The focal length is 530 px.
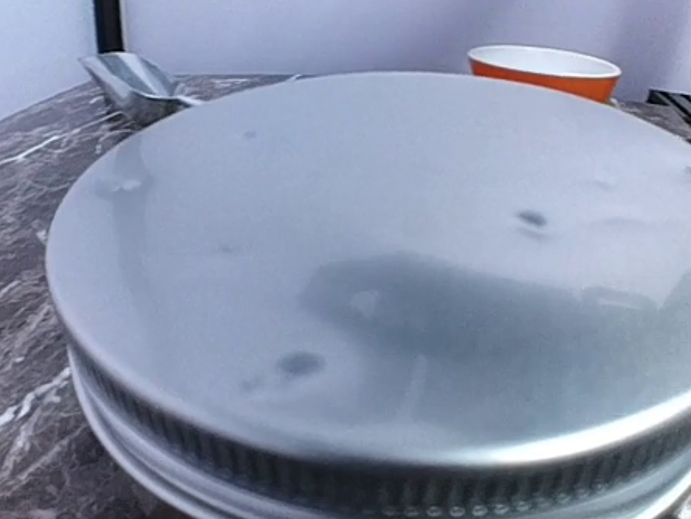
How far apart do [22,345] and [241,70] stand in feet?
1.841

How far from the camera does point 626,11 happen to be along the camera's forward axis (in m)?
0.500

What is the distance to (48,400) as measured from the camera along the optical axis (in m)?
0.160

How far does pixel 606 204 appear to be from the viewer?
5.2cm

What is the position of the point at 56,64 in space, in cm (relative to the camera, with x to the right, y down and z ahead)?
(-38.1, -24.6, 59.4)

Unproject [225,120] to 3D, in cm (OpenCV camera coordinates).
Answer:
(-1.7, -2.0, 7.4)

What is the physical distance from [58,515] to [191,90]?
47.7 cm

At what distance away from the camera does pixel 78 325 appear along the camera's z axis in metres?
0.041

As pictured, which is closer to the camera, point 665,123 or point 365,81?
point 365,81

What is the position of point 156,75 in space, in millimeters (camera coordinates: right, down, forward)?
(-164, -154, 419)

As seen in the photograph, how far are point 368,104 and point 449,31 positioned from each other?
22.11 inches

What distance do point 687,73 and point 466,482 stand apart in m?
0.664

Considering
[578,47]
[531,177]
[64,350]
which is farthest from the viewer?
[578,47]

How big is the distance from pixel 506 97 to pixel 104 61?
0.423m

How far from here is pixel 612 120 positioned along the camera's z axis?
72 mm

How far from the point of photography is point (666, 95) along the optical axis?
0.510 meters

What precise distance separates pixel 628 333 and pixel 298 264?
0.028 metres

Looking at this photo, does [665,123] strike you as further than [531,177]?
Yes

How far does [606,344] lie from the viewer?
0.123 ft

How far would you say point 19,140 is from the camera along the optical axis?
1.365 feet

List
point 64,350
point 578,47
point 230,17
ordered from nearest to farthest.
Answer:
point 64,350 → point 578,47 → point 230,17

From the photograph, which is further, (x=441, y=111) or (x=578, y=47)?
(x=578, y=47)

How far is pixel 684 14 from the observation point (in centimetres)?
48.0
